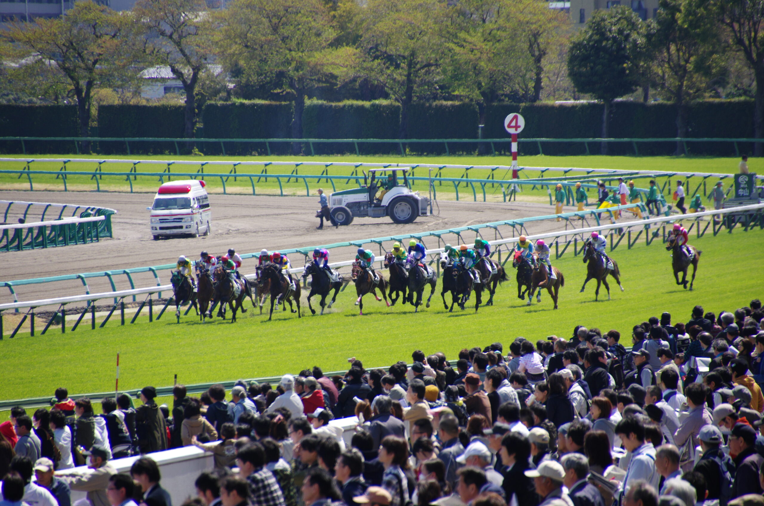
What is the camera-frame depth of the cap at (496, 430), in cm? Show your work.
Edges: (483, 430), (510, 431)
True span parallel to the image plane ~ 26.8 cm
Apparent span = sqrt((510 - 483)**2 + (431 - 430)**2) = 27 px
Focal length ~ 8490 px
Distance from the camera = focal length * true span / apparent span = 8490 * 26.8 / 27 = 8427.1 cm
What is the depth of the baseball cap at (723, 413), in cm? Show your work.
Edges: (712, 423), (733, 407)
True span parallel to the image plane ~ 25.1 cm
Apparent span = sqrt((733 - 712)**2 + (423 - 407)**2) = 26 px
Distance from the camera = focal length * true span / apparent span = 8490 * 25.1 / 26 = 8196.1 cm
